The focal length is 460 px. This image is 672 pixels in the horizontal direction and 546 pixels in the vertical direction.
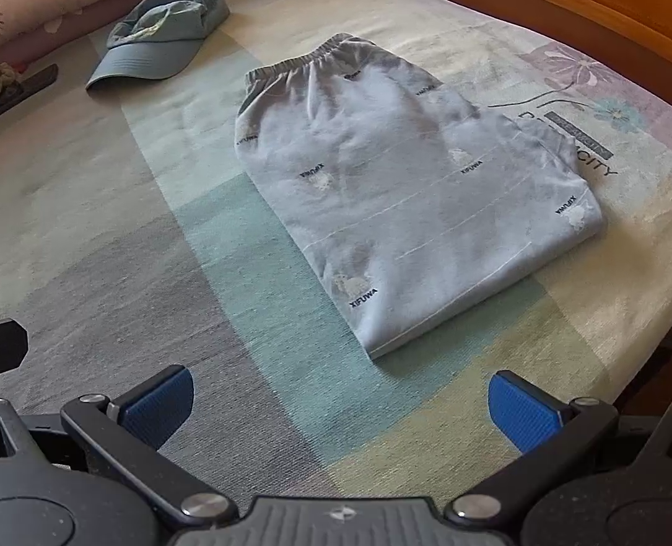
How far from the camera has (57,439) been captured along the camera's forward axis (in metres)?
0.078

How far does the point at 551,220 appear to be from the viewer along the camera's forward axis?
290 mm

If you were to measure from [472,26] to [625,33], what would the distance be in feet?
0.668

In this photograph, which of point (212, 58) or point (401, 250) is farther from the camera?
point (212, 58)

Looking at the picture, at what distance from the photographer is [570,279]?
0.278 m

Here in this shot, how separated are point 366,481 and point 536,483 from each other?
0.594 feet

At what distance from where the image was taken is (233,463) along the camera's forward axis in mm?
236

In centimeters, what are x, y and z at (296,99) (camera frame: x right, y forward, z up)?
(-3.7, 40.6, 16.1)

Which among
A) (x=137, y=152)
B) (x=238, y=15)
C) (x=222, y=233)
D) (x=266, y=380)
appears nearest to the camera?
(x=266, y=380)

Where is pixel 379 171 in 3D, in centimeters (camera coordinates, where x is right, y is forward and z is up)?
(3.3, 33.8, 7.6)

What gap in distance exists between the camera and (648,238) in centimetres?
28.8

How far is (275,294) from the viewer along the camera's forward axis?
0.301 meters

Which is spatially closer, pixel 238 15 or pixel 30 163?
pixel 30 163

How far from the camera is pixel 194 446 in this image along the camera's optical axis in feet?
0.793

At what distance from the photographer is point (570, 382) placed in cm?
24.3

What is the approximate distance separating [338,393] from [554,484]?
0.198 m

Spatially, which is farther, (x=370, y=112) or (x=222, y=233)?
(x=370, y=112)

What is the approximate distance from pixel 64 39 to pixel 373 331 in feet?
2.708

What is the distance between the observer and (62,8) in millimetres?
623

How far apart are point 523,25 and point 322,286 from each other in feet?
1.603

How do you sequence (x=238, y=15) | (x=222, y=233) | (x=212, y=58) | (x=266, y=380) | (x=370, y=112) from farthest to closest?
1. (x=238, y=15)
2. (x=212, y=58)
3. (x=370, y=112)
4. (x=222, y=233)
5. (x=266, y=380)

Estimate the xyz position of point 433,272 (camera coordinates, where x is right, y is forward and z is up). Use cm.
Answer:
(6.0, 28.3, 0.0)

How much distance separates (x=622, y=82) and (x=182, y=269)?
1.630ft
